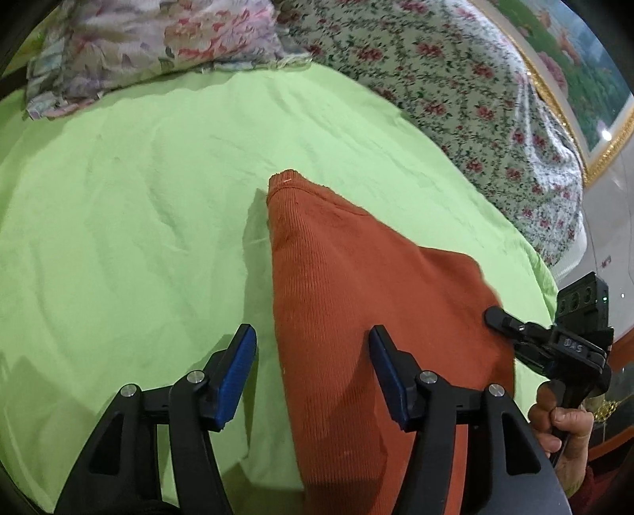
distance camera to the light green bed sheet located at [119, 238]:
12 centimetres
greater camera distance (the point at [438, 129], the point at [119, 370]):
The point at [438, 129]
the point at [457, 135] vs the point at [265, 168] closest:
The point at [265, 168]
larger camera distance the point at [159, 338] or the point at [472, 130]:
The point at [472, 130]
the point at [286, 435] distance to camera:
12 centimetres
